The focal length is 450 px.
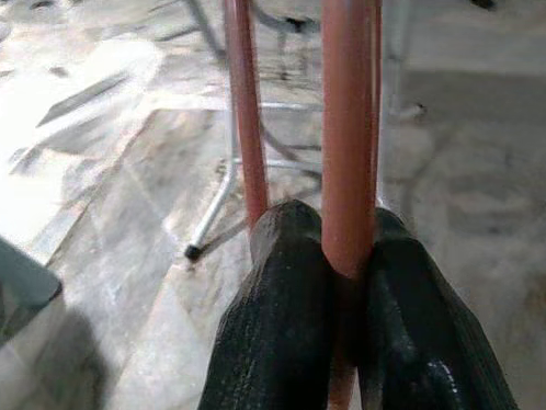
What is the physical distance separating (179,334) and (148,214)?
336mm

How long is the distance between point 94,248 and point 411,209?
0.741m

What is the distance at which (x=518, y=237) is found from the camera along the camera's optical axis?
0.927 metres

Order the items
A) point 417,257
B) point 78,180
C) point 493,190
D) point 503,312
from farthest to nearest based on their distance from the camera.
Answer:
point 78,180
point 493,190
point 503,312
point 417,257

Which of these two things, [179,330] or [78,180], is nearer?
[179,330]

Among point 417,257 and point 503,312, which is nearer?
point 417,257

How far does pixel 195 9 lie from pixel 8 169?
2.654 ft

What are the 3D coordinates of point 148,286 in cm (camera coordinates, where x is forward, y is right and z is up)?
(97.4, -26.8, -17.8)

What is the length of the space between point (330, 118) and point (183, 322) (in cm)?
90.4

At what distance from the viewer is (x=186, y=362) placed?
861mm

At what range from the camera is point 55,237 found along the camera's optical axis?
1092 millimetres

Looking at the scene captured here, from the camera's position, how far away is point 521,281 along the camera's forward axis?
869mm

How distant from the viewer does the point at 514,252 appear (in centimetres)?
90.7

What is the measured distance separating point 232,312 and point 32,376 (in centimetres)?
100.5

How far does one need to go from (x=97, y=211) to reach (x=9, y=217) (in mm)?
229

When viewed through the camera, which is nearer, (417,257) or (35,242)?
(417,257)

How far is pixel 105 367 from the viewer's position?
87.8cm

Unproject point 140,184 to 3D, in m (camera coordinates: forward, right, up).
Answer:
(1.171, -0.340, 0.052)

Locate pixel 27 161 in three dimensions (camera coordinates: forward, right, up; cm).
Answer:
(128.3, -68.6, 12.1)

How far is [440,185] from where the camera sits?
1.042 metres

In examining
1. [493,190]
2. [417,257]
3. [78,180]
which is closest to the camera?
[417,257]

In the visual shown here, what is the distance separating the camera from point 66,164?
1254 mm

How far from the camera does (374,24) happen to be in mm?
62
